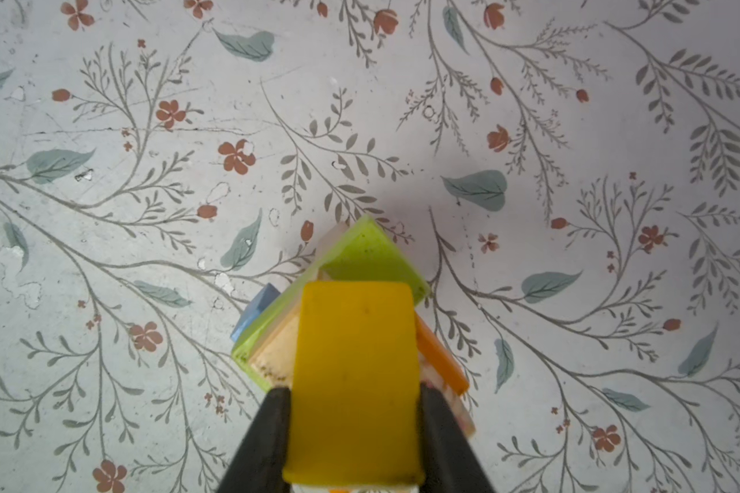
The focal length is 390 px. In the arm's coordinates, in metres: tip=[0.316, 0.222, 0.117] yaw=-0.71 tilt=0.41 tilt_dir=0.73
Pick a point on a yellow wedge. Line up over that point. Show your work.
Yellow wedge: at (354, 380)
Going straight down, the gripper lands at: (351, 411)
Error right in the image ≈ 0.000 m
Error up in the image ≈ 0.009 m
Image right, in the arm's axes = (cos(yaw), sin(yaw)) = (cos(-0.71), sin(-0.71)) = (0.758, -0.652)
Image up, in the arm's axes = (-sin(yaw), cos(yaw)) = (0.652, 0.758)
Move = error right × image right + error up × image up = 0.000 × (0.758, -0.652) + 0.009 × (0.652, 0.758) = (0.006, 0.007) m
New position = tip + move = (0.316, 0.222) + (0.006, 0.007) = (0.322, 0.229) m
Length of the move = √(0.006² + 0.007²) = 0.009 m
Lined up before the move (within 0.02 m)? 0.009 < 0.02, so yes
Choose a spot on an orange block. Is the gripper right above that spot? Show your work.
Orange block: at (443, 357)
Going straight down, the gripper lands at: (351, 411)
Error right in the image ≈ 0.032 m
Error up in the image ≈ -0.003 m
Image right, in the arm's axes = (cos(yaw), sin(yaw)) = (cos(-0.71), sin(-0.71)) = (0.758, -0.652)
Image up, in the arm's axes = (-sin(yaw), cos(yaw)) = (0.652, 0.758)
Move = error right × image right + error up × image up = 0.032 × (0.758, -0.652) + (-0.003) × (0.652, 0.758) = (0.022, -0.023) m
New position = tip + move = (0.316, 0.222) + (0.022, -0.023) = (0.338, 0.199) m
Length of the move = √(0.022² + (-0.023)²) = 0.032 m
Lined up (within 0.02 m)? 0.032 ≥ 0.02, so no
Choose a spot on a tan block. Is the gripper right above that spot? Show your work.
Tan block: at (277, 352)
Going straight down, the gripper lands at: (351, 411)
Error right in the image ≈ -0.020 m
Error up in the image ≈ 0.008 m
Image right, in the arm's axes = (cos(yaw), sin(yaw)) = (cos(-0.71), sin(-0.71)) = (0.758, -0.652)
Image up, in the arm's axes = (-sin(yaw), cos(yaw)) = (0.652, 0.758)
Move = error right × image right + error up × image up = -0.020 × (0.758, -0.652) + 0.008 × (0.652, 0.758) = (-0.010, 0.019) m
New position = tip + move = (0.316, 0.222) + (-0.010, 0.019) = (0.306, 0.241) m
Length of the move = √((-0.010)² + 0.019²) = 0.021 m
Lined up (within 0.02 m)? 0.021 ≥ 0.02, so no
